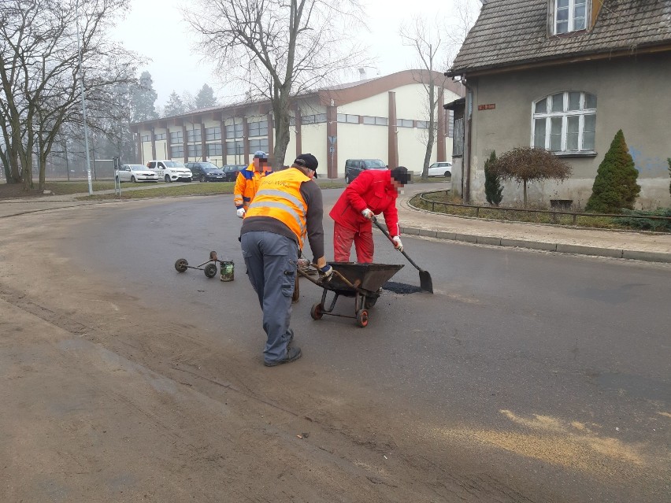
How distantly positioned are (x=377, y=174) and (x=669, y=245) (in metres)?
6.85

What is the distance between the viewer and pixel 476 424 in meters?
3.77

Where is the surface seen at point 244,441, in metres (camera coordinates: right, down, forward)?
(-0.57, 1.20, 3.53)

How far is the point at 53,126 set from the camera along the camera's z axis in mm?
30141

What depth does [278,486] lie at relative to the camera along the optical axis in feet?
10.0

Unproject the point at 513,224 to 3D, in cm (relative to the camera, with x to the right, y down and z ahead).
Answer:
(430, -65, 1360)

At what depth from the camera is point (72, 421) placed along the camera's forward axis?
3805 mm

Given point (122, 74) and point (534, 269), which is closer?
point (534, 269)

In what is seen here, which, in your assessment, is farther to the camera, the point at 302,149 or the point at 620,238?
the point at 302,149

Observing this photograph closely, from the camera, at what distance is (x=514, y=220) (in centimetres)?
1409

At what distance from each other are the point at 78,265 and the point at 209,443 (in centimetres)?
691

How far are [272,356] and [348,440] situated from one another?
143 centimetres

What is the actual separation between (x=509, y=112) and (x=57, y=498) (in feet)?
54.1

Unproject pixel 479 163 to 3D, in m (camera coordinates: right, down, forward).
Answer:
(4.55, -2.79, 17.80)

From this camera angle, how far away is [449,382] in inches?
175

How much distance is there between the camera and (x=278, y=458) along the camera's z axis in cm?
334

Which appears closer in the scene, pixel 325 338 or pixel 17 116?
pixel 325 338

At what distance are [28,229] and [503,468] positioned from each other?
14.7m

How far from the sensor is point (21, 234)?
13719mm

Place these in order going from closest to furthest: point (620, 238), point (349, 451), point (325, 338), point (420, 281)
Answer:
1. point (349, 451)
2. point (325, 338)
3. point (420, 281)
4. point (620, 238)

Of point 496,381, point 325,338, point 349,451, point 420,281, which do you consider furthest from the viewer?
point 420,281

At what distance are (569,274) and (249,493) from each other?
6978 mm

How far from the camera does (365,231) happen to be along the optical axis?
7.02 meters
